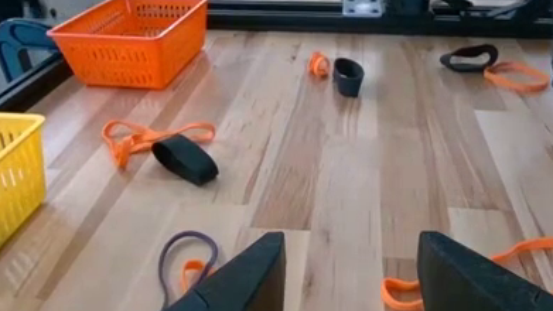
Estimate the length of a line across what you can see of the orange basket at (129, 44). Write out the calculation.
Actual span ~ 15.4 cm
Edge pixels: (55, 40), (204, 40)
Apparent span = 204 - 55 = 149 px
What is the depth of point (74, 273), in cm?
25.6
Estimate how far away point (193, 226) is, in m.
0.29
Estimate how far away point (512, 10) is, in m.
0.57
